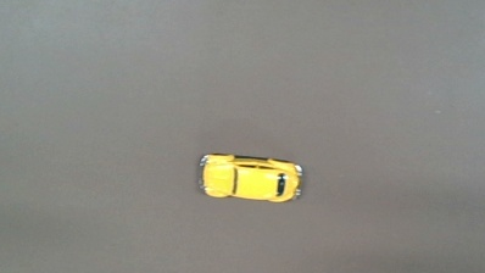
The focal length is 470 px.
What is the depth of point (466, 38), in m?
0.496
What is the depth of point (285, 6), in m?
0.489
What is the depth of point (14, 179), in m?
0.532
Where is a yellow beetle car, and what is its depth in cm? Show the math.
Pixel: (228, 176)
Edges: (198, 173), (302, 182)
Span in the image = √((302 − 198)² + (182 − 173)²) = 104 px
Real span ≈ 11.3 cm
Distance = focal length × real span ÷ span in the image = 470 × 11.3 ÷ 104 = 51.1 cm
